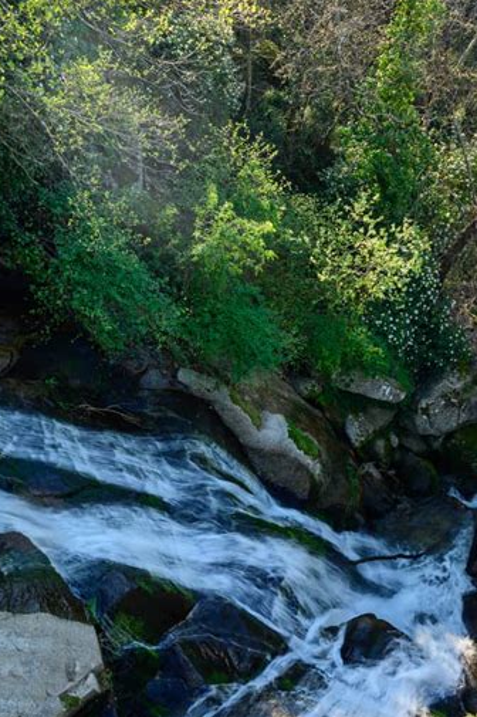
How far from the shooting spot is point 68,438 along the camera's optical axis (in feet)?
33.0

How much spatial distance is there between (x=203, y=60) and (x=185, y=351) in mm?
6489

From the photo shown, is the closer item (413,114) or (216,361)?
(216,361)

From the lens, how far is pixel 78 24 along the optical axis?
11.2 meters

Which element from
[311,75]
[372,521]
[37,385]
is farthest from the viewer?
[311,75]

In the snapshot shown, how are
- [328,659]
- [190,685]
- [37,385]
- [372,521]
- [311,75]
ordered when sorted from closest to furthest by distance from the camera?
1. [190,685]
2. [328,659]
3. [37,385]
4. [372,521]
5. [311,75]

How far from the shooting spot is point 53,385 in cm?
1092

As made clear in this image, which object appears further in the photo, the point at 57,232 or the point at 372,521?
the point at 372,521

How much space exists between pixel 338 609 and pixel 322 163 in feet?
40.0

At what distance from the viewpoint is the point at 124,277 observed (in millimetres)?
10061

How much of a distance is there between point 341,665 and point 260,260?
7.86 meters

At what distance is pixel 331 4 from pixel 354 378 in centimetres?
973

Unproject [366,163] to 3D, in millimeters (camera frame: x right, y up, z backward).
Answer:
(3153, 4698, -14536)

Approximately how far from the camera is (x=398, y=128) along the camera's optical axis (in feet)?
48.6

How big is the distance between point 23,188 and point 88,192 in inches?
46.1

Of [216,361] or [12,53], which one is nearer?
[12,53]

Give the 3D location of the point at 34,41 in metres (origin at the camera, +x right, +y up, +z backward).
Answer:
(-2.71, 4.21, -8.39)

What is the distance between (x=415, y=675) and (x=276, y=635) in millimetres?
2545

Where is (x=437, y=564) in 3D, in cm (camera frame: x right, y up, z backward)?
(424, -437, -1181)

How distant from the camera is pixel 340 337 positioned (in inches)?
501

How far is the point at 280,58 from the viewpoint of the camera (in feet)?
52.7

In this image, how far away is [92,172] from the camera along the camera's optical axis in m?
10.1

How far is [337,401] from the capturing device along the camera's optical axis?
13.5m
